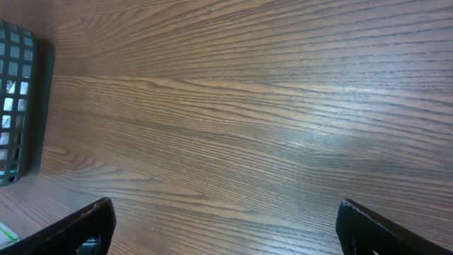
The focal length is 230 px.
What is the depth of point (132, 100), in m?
0.403
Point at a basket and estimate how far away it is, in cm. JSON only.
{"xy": [25, 52], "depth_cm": 46.9}
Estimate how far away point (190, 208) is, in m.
0.341
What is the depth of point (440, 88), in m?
0.210
